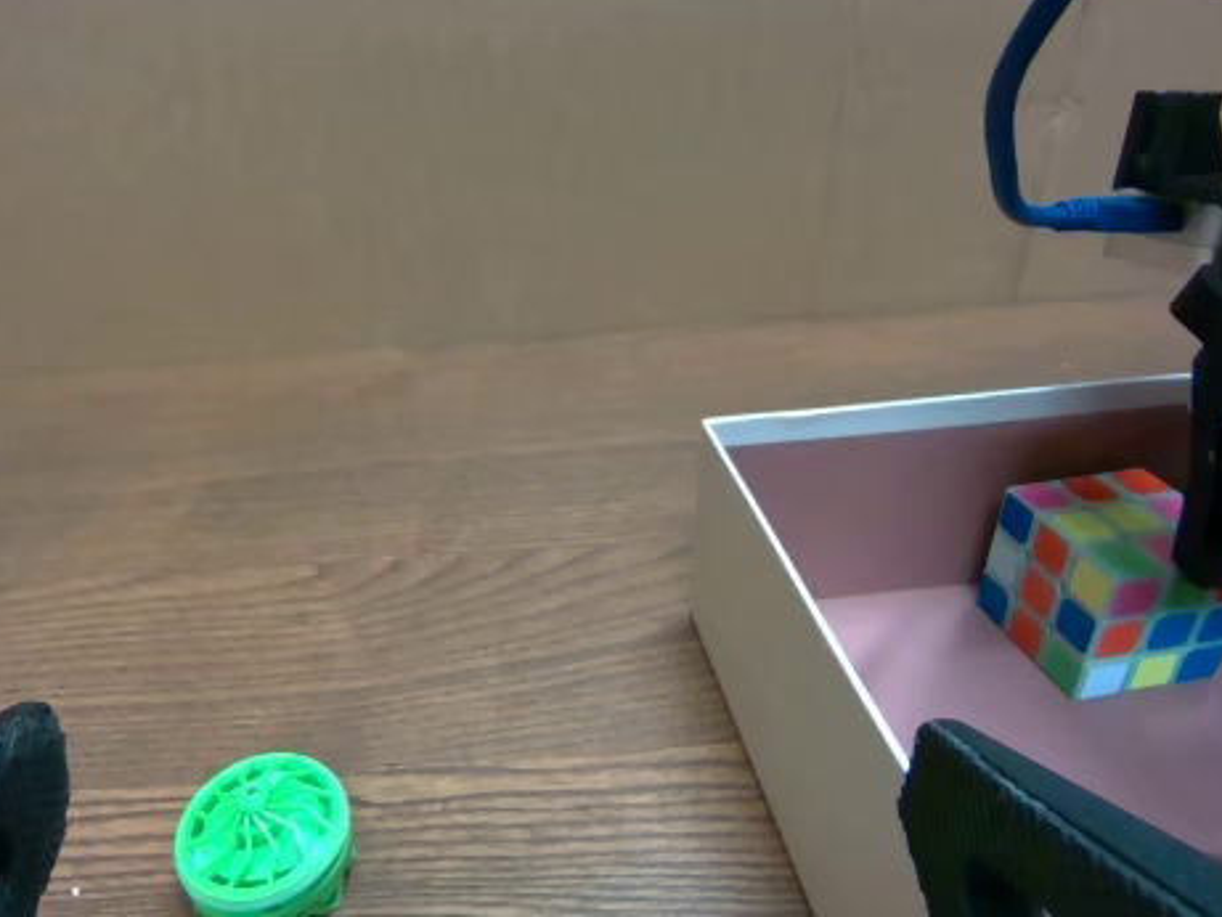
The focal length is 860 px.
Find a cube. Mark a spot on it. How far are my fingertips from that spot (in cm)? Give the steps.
Where the fingertips would meet: at (482, 747), depth ≈ 9.5 cm
Cube: at (1090, 600), depth ≈ 28.5 cm
Forward = object depth - fingertip depth = 28.5 - 9.5 = 19.0 cm
Right of the fingertips ≈ 20.2 cm
Down from the fingertips ≈ 1.9 cm
Distance = √(forward² + right² + down²) = √(19.0² + 20.2² + 1.9²) = 27.8 cm
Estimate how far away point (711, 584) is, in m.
0.32
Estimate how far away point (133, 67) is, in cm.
50.7
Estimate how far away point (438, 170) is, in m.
0.55
